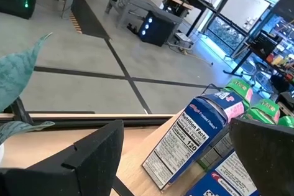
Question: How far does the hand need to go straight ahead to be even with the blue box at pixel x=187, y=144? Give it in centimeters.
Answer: approx. 8.5 cm

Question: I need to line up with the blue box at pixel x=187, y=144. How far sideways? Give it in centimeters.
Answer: 2.1 cm to the right

